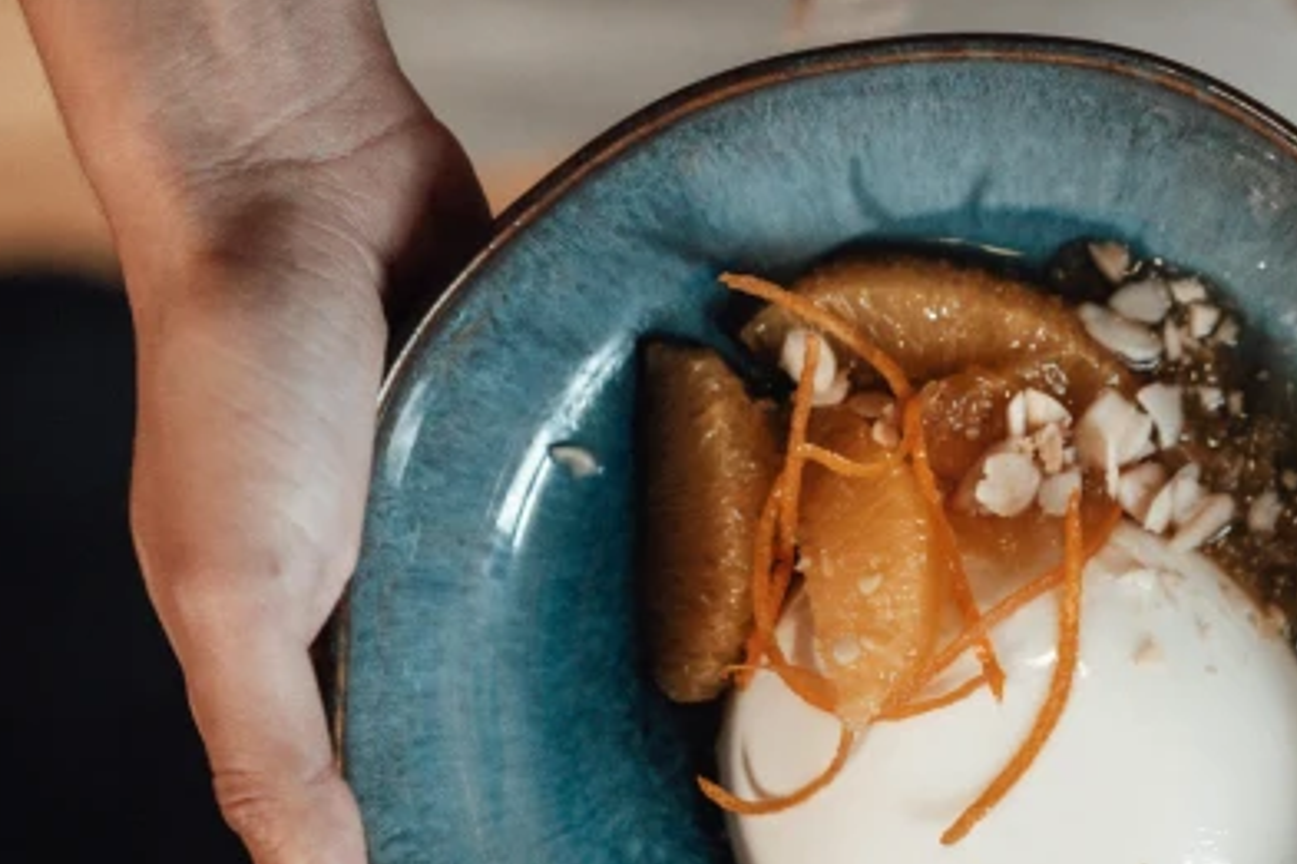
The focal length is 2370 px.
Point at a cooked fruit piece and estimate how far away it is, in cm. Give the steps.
Location: (951, 322)
Edges: (756, 316), (1119, 362)
Apparent size = √((1119 − 756)² + (362 − 316)²) = 366 px
True size ≈ 5.7 cm
Distance from the camera = focal length × true size ÷ apparent size = 2370 × 5.7 ÷ 366 = 36.9 cm
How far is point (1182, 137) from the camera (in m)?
0.356
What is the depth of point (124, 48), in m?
0.370
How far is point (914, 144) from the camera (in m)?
0.359
